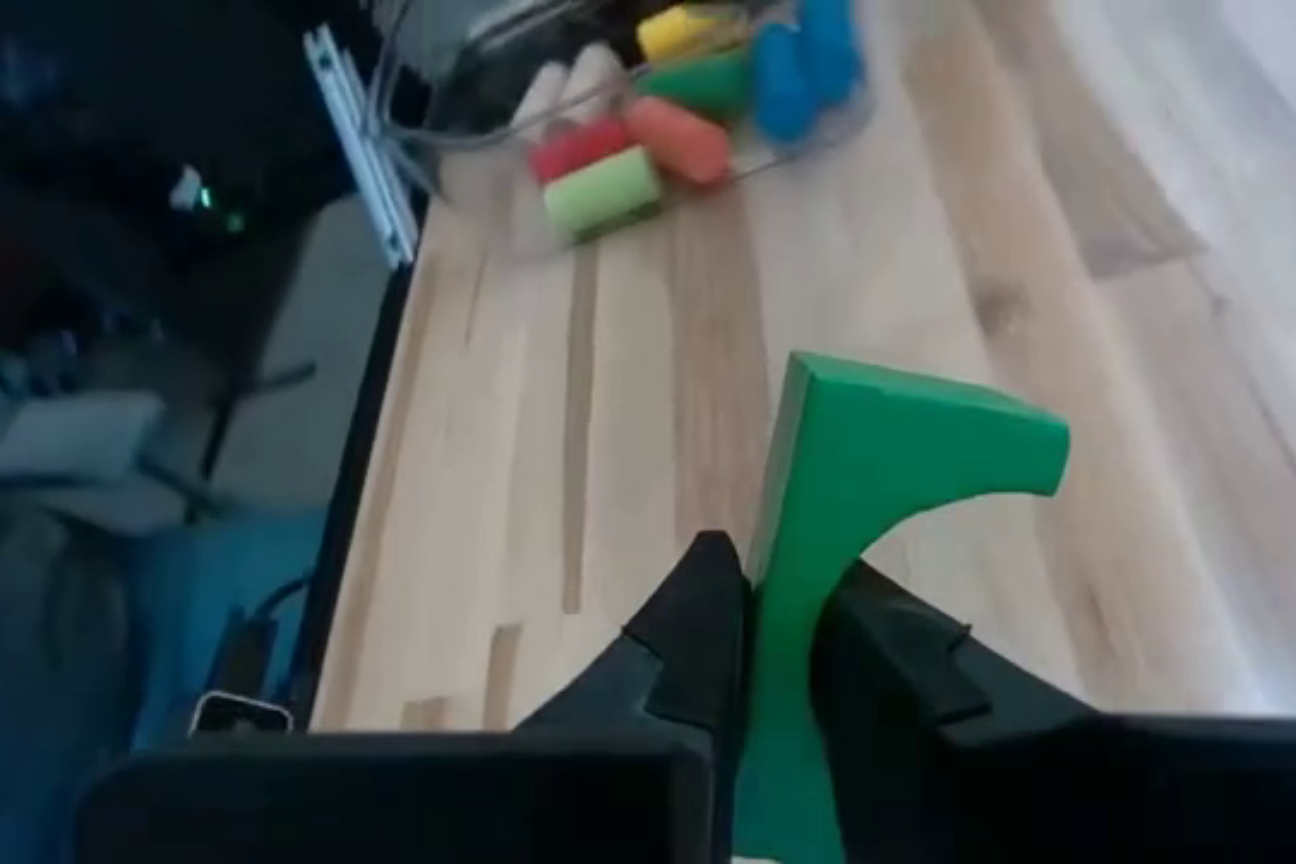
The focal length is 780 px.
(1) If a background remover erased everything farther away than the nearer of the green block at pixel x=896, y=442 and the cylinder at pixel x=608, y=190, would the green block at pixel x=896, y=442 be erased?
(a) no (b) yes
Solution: (a)
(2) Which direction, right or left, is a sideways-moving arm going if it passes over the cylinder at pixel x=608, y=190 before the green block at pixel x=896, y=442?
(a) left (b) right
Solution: (b)
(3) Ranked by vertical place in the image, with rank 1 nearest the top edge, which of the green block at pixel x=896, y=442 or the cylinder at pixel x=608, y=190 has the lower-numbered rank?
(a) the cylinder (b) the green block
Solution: (a)
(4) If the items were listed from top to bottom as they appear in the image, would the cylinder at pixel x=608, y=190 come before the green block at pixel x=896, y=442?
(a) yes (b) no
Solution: (a)
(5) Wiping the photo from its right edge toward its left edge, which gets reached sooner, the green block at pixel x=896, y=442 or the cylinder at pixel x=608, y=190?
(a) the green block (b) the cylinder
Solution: (a)
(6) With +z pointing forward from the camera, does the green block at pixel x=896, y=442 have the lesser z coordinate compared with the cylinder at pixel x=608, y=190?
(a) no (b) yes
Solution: (b)
